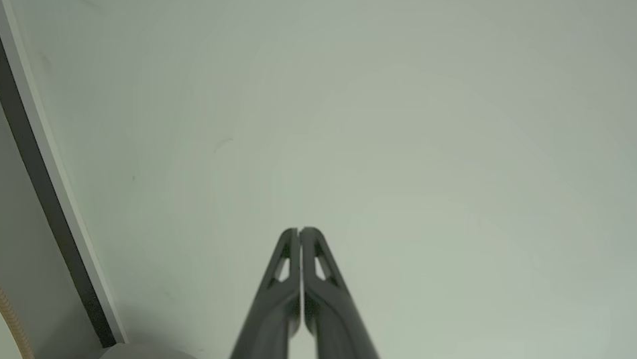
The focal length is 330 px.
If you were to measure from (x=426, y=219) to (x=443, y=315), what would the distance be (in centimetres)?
28.0

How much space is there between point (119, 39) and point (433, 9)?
1.554 ft

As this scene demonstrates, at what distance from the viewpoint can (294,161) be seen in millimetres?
594

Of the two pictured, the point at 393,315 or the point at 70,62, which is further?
the point at 393,315

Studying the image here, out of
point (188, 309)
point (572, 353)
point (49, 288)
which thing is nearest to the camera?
point (49, 288)

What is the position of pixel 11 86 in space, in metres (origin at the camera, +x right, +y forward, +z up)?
(-0.507, 0.503, 0.157)

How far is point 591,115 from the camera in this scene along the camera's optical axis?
0.588 metres

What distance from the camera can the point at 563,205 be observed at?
2.158 feet

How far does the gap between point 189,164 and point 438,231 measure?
50.1 centimetres

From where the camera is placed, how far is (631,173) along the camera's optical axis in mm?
634

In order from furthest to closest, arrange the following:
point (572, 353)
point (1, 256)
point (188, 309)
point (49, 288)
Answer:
point (572, 353)
point (188, 309)
point (49, 288)
point (1, 256)

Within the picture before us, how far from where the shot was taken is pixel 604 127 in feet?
1.960

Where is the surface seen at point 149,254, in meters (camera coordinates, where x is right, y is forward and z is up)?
(-0.360, 0.662, -0.159)

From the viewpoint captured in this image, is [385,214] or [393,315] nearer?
[385,214]

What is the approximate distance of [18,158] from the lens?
549mm

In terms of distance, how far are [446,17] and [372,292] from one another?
0.541 meters

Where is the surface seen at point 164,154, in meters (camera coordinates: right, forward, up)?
(-0.276, 0.574, 0.045)

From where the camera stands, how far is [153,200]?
610 millimetres

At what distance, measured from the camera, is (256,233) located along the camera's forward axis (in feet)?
2.139

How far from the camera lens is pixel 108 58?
1.658 ft

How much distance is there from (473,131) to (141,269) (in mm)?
716

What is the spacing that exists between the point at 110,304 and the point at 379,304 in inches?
24.81

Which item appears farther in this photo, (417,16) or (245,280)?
(245,280)
